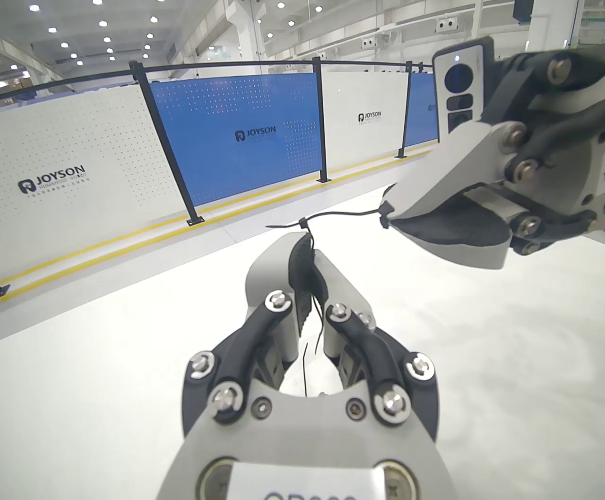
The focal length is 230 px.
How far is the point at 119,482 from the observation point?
0.557 feet

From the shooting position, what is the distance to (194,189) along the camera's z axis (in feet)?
6.09

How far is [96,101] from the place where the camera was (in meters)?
1.27

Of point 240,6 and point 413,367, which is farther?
point 240,6

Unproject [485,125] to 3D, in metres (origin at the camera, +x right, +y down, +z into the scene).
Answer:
(0.062, -0.043, 0.074)

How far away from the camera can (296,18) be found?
437.4 cm

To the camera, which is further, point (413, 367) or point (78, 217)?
point (78, 217)

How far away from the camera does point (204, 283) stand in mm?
387

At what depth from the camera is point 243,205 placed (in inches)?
84.16

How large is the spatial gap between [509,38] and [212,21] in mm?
5322

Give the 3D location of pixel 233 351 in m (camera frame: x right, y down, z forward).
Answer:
(-0.024, 0.033, 0.072)

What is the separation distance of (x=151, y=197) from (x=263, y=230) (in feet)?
2.92

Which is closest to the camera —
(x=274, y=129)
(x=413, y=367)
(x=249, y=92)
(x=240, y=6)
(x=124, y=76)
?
(x=413, y=367)

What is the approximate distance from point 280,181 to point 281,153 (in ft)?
0.88

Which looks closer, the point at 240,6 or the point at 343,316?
the point at 343,316

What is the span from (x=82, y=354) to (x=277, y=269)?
367mm

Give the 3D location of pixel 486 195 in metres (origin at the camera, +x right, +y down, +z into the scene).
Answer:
(0.073, -0.022, 0.089)

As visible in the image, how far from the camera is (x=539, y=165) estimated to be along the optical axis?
0.07 meters

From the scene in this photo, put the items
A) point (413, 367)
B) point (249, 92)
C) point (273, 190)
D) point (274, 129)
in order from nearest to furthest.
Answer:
1. point (413, 367)
2. point (249, 92)
3. point (274, 129)
4. point (273, 190)

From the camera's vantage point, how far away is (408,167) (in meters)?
2.75

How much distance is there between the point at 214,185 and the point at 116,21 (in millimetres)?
4526

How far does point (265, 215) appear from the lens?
1992mm

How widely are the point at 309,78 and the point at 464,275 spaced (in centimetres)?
229.2
